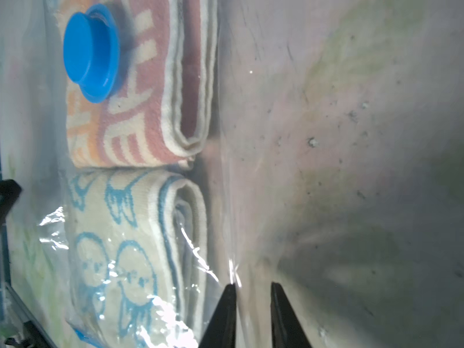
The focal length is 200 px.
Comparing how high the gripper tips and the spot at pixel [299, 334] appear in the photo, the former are higher.
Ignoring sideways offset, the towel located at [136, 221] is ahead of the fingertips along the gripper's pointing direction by 1.2 inches.
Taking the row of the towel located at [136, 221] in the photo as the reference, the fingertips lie below it.
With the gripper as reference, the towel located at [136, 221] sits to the left.
